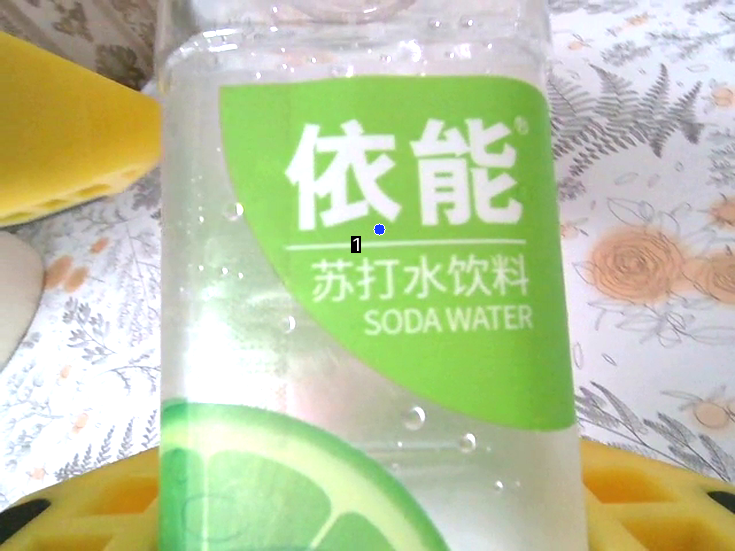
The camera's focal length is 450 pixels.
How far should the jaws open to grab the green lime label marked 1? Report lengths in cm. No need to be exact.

Best guess: 3 cm.

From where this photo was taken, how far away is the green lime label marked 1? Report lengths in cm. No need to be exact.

Around 5 cm.

